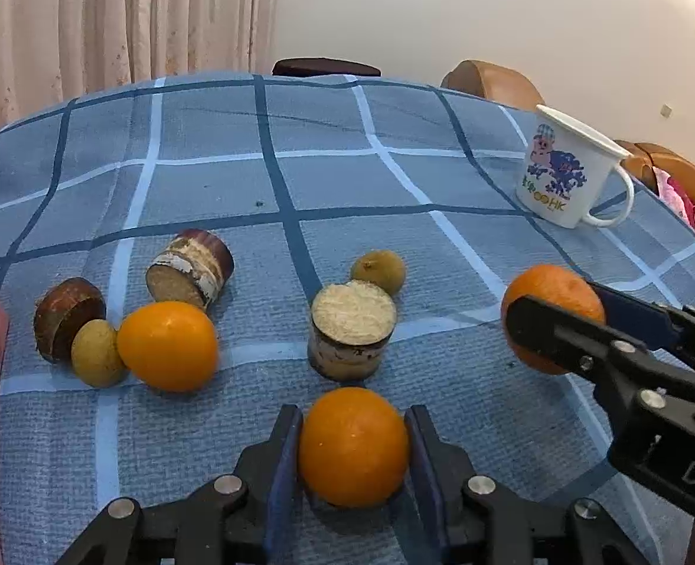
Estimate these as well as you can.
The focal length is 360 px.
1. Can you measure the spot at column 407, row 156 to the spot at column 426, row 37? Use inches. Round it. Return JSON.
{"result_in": 91}
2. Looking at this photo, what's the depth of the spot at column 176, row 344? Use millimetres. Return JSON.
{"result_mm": 118}
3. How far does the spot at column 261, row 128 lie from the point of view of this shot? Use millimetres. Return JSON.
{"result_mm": 318}
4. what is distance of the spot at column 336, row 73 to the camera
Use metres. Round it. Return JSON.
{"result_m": 1.70}
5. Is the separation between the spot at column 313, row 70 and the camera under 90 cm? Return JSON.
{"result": false}
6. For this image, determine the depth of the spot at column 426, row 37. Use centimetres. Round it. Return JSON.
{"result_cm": 200}
